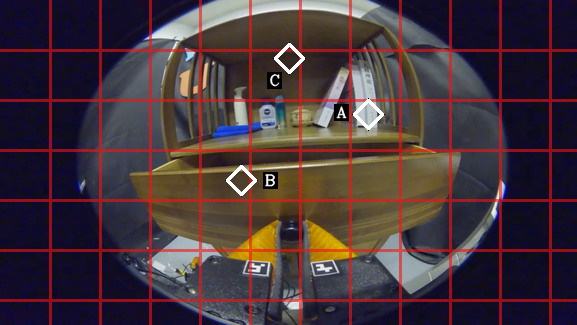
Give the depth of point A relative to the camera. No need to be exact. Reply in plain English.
It's 37 centimetres away.

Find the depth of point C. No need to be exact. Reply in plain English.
It's about 45 centimetres away.

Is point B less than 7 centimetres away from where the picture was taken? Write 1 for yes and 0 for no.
0

